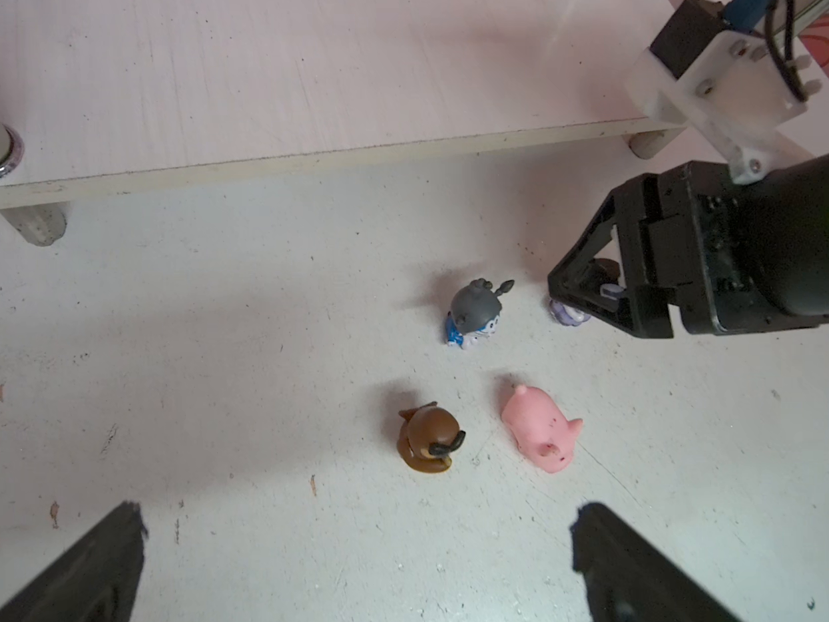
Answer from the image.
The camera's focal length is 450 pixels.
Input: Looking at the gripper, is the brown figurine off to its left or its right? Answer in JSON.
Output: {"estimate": "right"}
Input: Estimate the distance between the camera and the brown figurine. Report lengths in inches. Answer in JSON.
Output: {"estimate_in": 8.6}
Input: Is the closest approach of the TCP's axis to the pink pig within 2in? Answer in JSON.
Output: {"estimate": false}
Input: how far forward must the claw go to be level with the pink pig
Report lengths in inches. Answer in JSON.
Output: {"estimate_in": 4.9}
